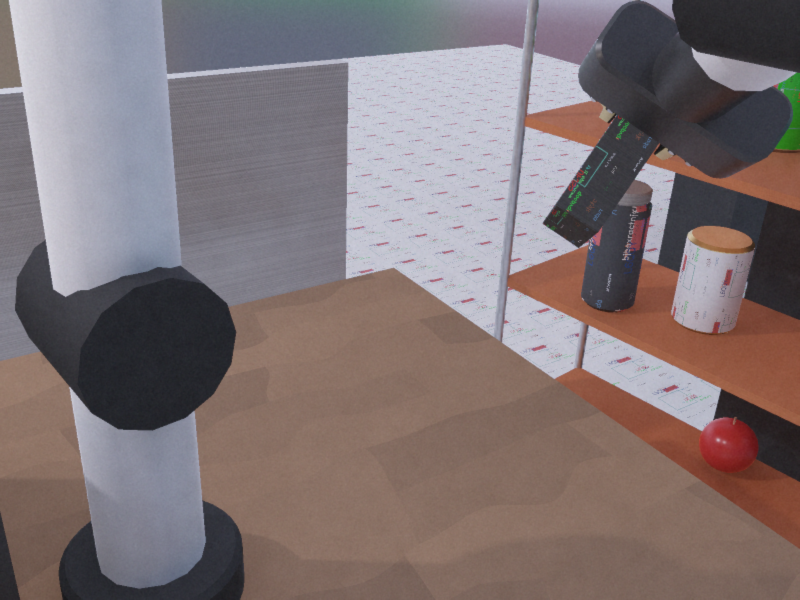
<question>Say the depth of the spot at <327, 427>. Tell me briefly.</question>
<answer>Roughly 68.0 cm from the viewpoint.</answer>
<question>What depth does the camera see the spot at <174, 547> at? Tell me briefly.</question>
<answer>Close to 47.5 cm.</answer>
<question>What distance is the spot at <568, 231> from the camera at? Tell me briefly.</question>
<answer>Its depth is about 67.9 cm.</answer>
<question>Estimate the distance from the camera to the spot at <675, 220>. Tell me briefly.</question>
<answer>About 265.3 cm.</answer>
